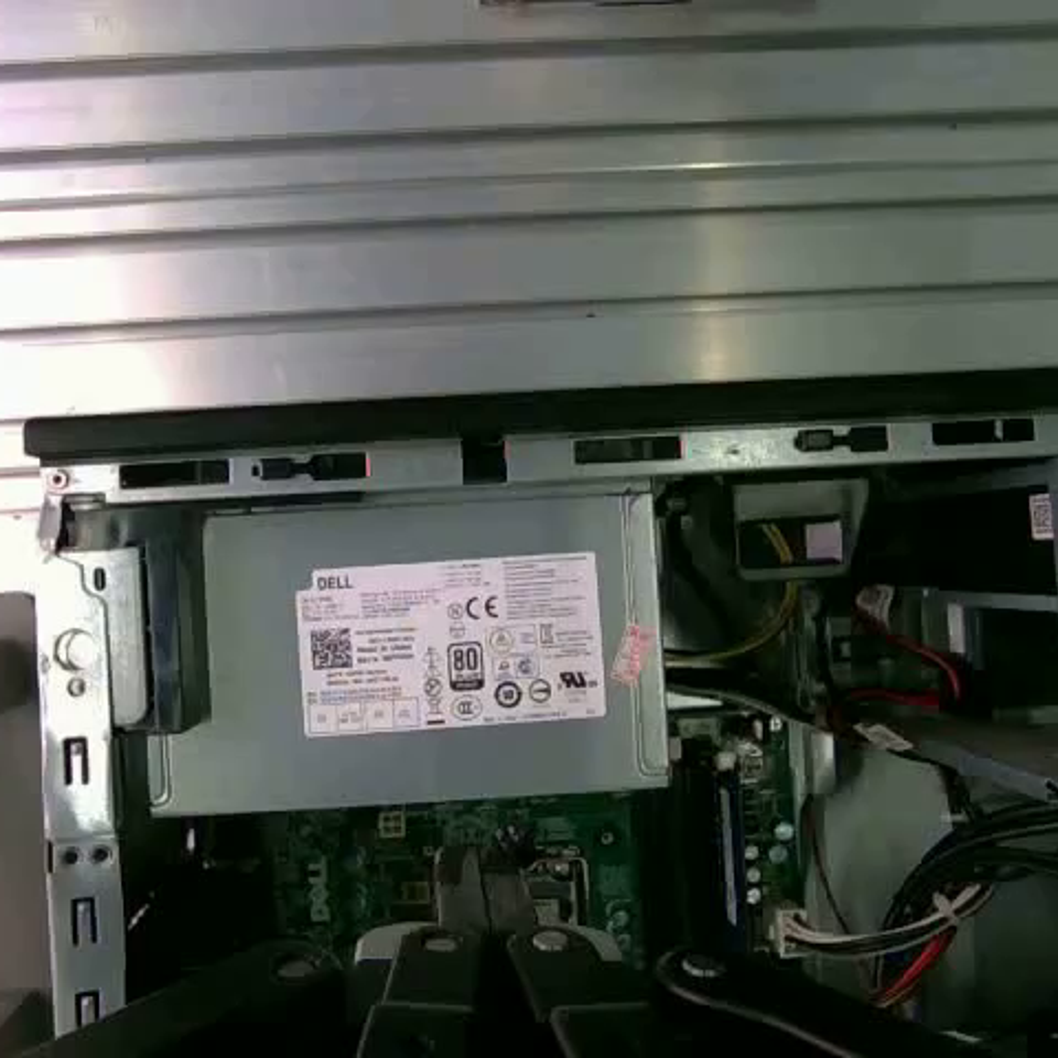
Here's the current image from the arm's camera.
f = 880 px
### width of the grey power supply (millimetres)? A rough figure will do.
Close to 77 millimetres.

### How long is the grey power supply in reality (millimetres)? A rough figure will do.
Best guess, 114 millimetres.

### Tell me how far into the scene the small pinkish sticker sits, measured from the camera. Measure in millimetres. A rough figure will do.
The camera is 225 millimetres from the small pinkish sticker.

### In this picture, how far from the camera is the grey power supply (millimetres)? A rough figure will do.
Its depth is about 224 millimetres.

